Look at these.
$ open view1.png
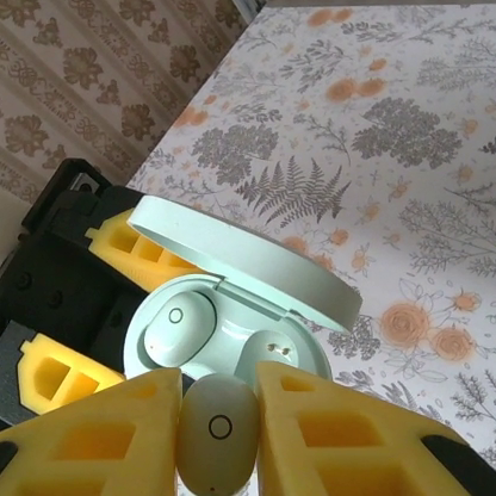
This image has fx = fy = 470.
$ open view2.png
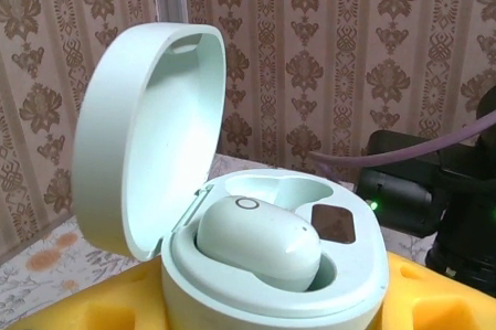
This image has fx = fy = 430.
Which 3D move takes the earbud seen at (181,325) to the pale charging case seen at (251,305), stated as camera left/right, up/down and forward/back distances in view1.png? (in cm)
right: 1.9 centimetres, up: 0.6 centimetres, back: 0.0 centimetres
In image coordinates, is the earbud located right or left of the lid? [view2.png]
right
